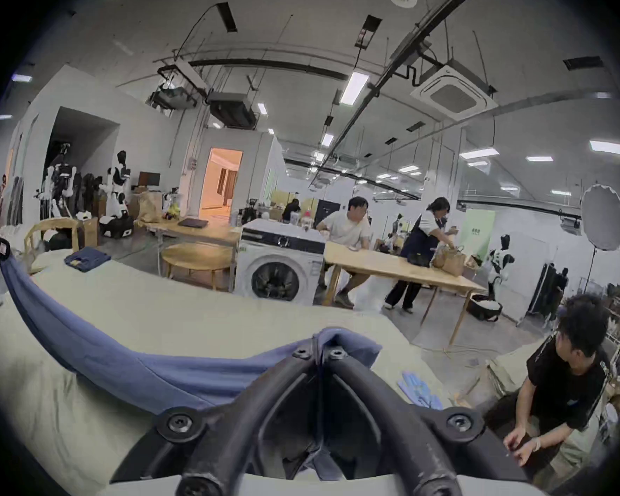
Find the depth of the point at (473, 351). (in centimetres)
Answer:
Somewhere near 153.8 centimetres.
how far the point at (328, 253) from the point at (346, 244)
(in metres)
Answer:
Approximately 0.801 metres.
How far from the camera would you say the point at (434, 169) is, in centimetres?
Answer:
541.1 centimetres, roughly.
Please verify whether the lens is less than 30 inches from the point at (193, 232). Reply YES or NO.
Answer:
NO
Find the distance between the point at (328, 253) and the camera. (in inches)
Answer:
Roughly 60.0 inches from the viewpoint.
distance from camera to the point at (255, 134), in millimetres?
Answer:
About 5463 millimetres from the camera.
